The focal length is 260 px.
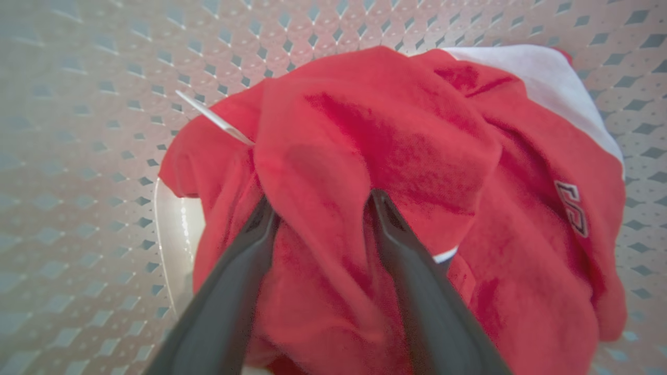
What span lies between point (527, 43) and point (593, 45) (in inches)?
1.13

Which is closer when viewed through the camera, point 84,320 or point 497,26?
point 84,320

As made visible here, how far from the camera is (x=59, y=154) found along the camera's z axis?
93mm

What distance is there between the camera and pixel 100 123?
0.334ft

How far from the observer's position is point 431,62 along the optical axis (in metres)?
0.133

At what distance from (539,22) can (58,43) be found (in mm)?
196

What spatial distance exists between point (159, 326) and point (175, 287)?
0.078 ft

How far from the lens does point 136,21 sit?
79 millimetres

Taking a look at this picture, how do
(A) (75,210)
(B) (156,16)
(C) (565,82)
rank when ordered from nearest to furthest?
(B) (156,16) → (A) (75,210) → (C) (565,82)

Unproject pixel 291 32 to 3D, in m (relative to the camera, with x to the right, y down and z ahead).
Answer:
(-0.019, -0.065, 0.110)

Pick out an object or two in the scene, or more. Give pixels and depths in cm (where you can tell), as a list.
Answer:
- clothing (391, 130)
- basket wall (78, 157): 10.1 cm

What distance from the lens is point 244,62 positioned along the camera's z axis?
0.386ft

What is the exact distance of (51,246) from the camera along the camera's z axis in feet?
0.303

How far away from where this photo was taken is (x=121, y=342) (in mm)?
110

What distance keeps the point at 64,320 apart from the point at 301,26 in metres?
0.152

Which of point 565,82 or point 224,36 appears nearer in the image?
point 224,36

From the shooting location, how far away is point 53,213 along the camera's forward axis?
0.094 meters

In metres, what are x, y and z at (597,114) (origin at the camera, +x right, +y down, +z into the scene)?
(0.132, -0.032, 0.121)
